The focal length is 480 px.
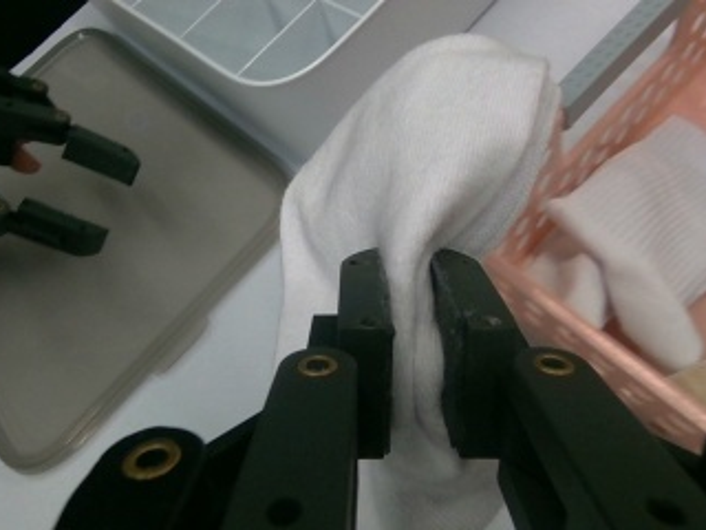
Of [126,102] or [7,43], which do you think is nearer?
[126,102]

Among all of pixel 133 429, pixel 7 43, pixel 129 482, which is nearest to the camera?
pixel 129 482

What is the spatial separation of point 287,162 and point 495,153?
22.8cm

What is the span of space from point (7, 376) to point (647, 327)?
1.160 feet

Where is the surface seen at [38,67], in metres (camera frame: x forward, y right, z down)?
(0.421, -0.273, -0.172)

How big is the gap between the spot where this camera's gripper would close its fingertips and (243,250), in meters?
0.198

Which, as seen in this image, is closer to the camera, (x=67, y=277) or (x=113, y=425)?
(x=113, y=425)

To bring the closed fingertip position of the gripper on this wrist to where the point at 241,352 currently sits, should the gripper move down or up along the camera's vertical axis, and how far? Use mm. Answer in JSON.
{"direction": "down", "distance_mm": 40}

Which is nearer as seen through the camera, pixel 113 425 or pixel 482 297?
pixel 482 297

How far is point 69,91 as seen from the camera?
0.399m

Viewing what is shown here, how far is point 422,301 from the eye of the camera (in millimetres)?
98

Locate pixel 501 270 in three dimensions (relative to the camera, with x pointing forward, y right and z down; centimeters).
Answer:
(16.1, 5.1, 0.2)

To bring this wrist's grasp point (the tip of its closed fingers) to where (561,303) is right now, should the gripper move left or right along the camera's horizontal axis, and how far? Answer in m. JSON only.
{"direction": "right", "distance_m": 0.055}

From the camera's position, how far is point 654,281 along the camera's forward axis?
0.185 metres

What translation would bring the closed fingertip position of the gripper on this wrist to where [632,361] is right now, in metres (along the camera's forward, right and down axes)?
(0.030, 0.073, 0.021)

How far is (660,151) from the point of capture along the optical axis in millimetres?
234

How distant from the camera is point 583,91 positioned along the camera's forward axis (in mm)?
178

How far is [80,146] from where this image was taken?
0.280 meters

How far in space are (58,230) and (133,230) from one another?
0.083m

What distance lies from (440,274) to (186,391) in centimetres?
21.6

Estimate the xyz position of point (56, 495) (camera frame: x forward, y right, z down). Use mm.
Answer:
(264, -162, 126)

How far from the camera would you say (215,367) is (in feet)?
0.882

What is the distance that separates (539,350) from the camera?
0.073 m

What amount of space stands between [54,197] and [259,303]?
196mm

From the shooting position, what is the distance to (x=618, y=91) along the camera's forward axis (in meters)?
0.266

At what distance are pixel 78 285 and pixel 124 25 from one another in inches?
7.92

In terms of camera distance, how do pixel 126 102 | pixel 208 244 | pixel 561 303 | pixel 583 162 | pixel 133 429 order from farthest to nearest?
1. pixel 126 102
2. pixel 208 244
3. pixel 133 429
4. pixel 583 162
5. pixel 561 303
